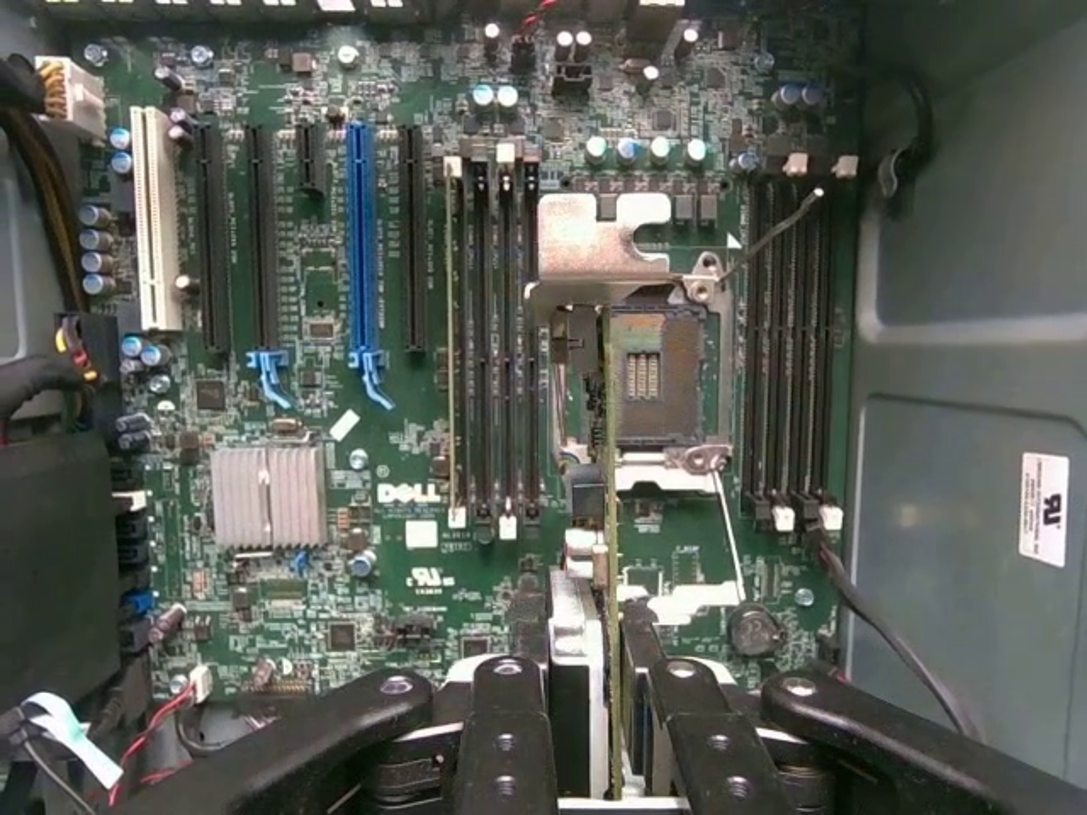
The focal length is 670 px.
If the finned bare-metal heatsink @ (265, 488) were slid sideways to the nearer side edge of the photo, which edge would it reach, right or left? left
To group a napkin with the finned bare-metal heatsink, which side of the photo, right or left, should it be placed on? left
